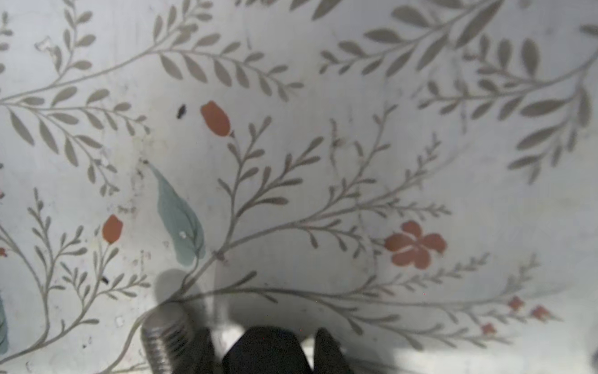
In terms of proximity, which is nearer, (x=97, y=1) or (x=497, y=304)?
(x=97, y=1)

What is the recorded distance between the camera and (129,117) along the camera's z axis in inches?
3.20

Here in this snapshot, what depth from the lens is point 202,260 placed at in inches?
3.73

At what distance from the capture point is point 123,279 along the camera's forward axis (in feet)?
0.324

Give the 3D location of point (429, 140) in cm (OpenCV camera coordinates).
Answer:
(3.2, -1.1, 8.0)

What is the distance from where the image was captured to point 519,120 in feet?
0.256

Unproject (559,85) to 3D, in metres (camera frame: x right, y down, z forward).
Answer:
(0.058, -0.022, 0.075)

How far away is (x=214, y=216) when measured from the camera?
9.0 centimetres

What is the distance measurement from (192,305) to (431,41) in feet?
0.327

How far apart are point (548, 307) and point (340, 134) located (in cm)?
7.3

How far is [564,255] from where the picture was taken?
88 mm

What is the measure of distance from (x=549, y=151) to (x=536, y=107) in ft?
0.035

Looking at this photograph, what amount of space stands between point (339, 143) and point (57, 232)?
3.82 inches

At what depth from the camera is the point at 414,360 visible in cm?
10.1

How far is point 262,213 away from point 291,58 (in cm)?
4.1

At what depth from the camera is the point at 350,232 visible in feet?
0.292

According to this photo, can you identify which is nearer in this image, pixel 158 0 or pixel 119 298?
pixel 158 0

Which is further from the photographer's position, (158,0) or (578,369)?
(578,369)

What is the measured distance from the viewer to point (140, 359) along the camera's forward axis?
109 millimetres

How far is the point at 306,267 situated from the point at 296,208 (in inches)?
0.71

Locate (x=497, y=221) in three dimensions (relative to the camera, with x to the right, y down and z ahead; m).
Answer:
(0.051, 0.008, 0.086)
